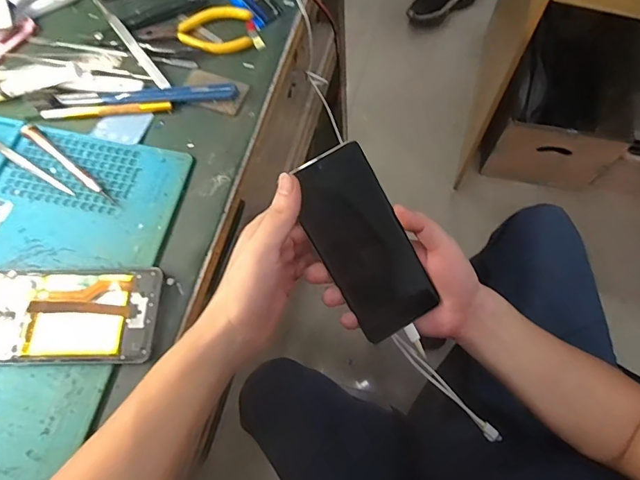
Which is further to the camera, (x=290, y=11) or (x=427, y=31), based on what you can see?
(x=427, y=31)

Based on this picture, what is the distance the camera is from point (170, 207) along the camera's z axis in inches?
14.73

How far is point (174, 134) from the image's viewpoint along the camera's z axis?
1.313ft

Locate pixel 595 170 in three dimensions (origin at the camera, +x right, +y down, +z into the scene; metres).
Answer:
(0.735, -0.184, 1.055)

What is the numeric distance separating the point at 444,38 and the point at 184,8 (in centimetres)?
121.0

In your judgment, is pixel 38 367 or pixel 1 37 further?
pixel 1 37

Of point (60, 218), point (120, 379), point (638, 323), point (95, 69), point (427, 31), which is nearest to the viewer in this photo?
point (120, 379)

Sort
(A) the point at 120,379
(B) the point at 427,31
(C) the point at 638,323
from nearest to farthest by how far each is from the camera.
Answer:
(A) the point at 120,379, (C) the point at 638,323, (B) the point at 427,31

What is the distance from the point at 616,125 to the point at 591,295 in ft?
2.26

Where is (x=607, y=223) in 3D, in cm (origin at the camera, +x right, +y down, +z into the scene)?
(76.8, -4.3, 105.6)

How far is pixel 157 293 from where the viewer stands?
34.4cm

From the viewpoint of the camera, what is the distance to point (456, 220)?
3.806 ft

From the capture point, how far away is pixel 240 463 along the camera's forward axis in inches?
40.12

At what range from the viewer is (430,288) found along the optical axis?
0.37 m

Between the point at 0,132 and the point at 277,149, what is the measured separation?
10.49 inches

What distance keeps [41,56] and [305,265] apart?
1.073 ft

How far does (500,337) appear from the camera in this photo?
0.37m

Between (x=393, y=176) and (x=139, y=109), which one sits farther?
(x=393, y=176)

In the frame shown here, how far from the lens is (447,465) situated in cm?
57.9

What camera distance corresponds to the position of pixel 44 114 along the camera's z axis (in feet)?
1.35

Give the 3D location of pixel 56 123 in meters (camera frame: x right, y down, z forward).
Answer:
(-0.236, -0.106, 0.409)

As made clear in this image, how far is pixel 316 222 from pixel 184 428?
0.17 metres

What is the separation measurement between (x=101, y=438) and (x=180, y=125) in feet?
0.86
